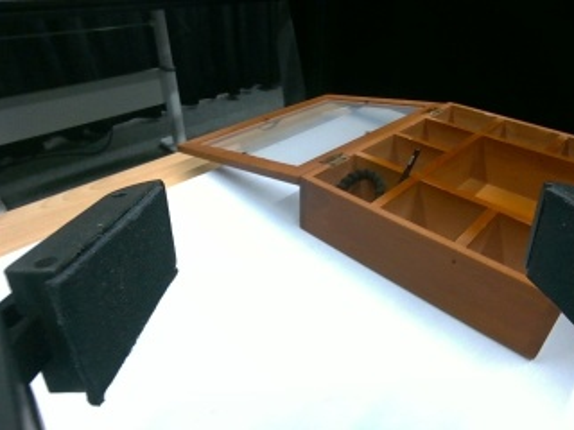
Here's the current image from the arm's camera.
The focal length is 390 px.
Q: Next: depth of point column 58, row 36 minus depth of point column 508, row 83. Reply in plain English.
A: The gap is 993mm.
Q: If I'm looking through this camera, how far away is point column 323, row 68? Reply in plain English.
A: Depth: 1304mm.
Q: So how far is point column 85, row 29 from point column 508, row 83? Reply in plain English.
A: Estimated: 1801mm.
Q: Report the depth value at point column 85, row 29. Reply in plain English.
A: Around 1816mm.
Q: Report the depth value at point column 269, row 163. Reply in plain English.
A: Close to 351mm.
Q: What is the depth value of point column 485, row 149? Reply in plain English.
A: Point column 485, row 149 sits about 379mm away.
